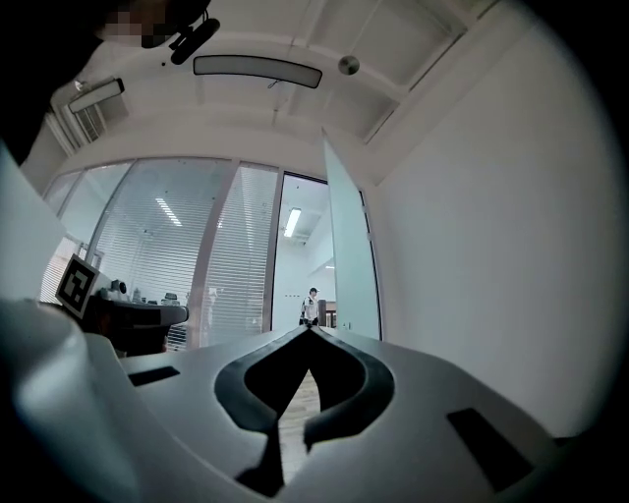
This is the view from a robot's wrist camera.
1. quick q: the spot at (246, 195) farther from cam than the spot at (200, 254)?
yep
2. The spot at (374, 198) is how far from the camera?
161.0 cm
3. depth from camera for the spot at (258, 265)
97.0 cm
